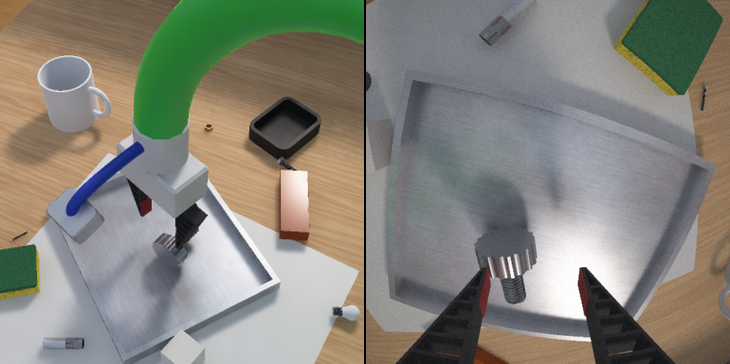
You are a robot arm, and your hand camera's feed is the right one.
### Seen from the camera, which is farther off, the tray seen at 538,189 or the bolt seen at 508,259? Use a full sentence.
Of the pair the tray seen at 538,189 and the bolt seen at 508,259, the one farther out is the tray.

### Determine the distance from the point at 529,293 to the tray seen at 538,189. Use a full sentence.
Between the point at 529,293 and the tray seen at 538,189, the distance is 11.3 cm.

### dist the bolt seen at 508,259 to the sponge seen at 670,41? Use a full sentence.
distance from the bolt seen at 508,259 to the sponge seen at 670,41 is roughly 20.5 cm

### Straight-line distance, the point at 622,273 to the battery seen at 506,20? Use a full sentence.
The estimated distance from the battery seen at 506,20 to the point at 622,273 is 25.2 cm.

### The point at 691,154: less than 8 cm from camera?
nope

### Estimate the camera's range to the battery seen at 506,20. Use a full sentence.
The battery seen at 506,20 has a depth from the camera of 14.9 cm.

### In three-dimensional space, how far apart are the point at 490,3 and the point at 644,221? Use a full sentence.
Taking depth into account, the point at 490,3 and the point at 644,221 are 23.3 cm apart.

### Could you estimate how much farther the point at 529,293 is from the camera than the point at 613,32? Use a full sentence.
How much farther the point at 529,293 is than the point at 613,32 from the camera: 6.0 cm.

